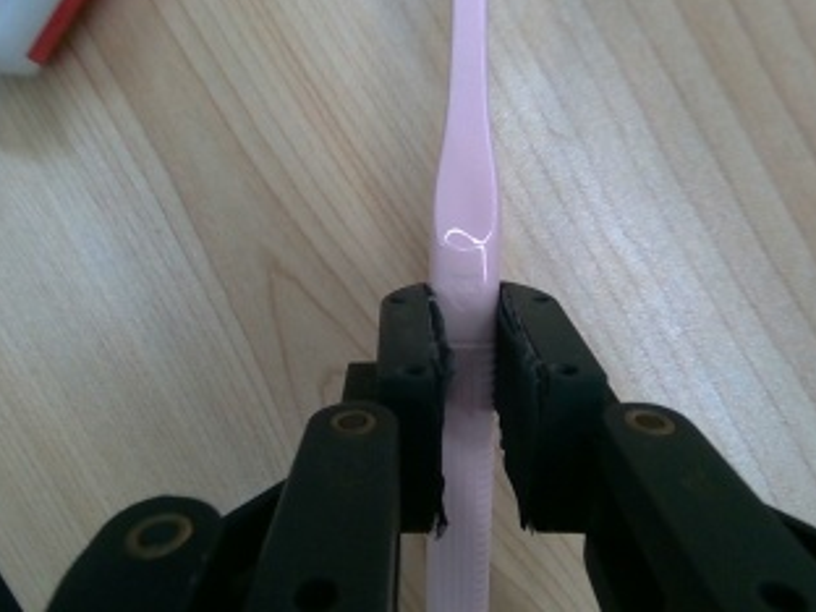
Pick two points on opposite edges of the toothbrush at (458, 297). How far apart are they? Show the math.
Physical size ≈ 1.0 cm
Opposite edges: (435, 297), (495, 298)
Apparent size = √((495 - 435)² + (298 - 297)²) = 60 px
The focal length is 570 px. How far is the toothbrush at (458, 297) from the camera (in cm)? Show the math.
Depth = focal length · physical size / apparent size = 570 · 1.0 / 60 = 9.5 cm
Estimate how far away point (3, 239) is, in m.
0.137
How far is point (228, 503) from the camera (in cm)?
13.9
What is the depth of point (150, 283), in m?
0.137
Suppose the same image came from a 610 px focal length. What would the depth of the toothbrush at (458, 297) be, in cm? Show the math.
Depth = focal length · physical size / apparent size = 610 · 1.0 / 60 = 10.2 cm
